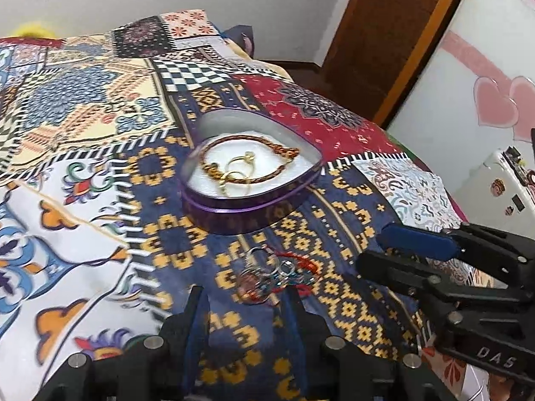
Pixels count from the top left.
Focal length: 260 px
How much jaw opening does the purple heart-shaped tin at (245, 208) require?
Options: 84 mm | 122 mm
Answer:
84 mm
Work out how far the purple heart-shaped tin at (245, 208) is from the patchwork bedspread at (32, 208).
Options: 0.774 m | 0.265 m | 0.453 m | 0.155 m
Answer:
0.155 m
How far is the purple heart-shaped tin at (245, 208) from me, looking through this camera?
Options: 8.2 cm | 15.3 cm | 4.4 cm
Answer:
15.3 cm
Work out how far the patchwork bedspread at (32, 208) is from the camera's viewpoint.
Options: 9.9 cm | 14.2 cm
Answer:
14.2 cm
